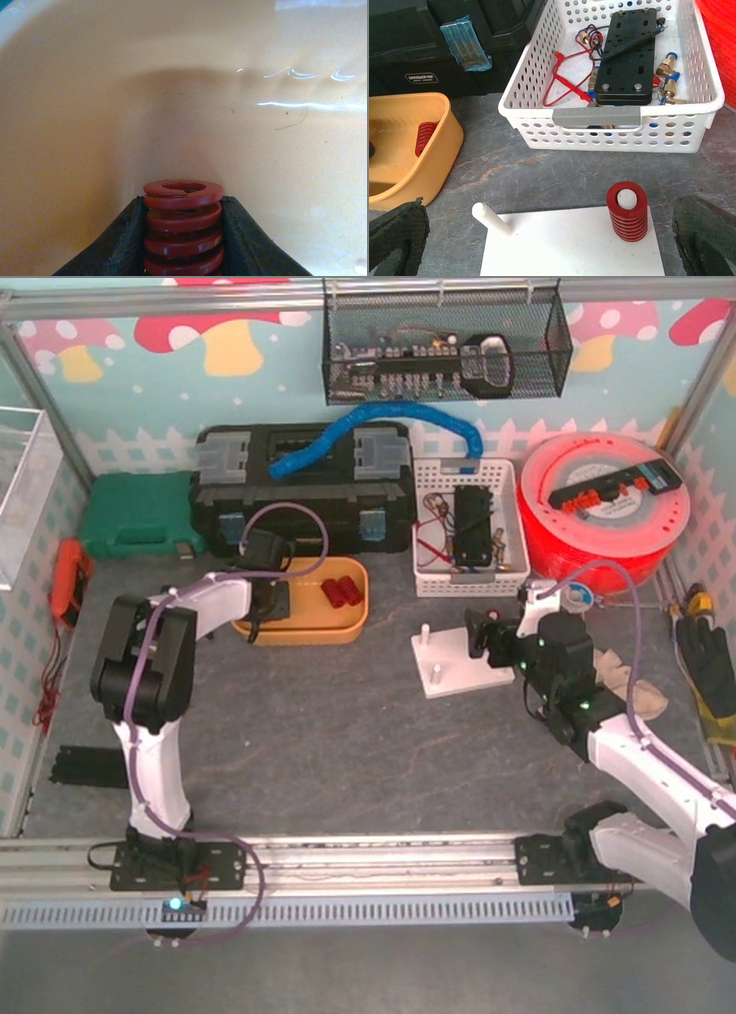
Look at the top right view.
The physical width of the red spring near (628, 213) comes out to 0.027m.
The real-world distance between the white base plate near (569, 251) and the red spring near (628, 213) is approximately 0.075m.
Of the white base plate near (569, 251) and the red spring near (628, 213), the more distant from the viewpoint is the white base plate.
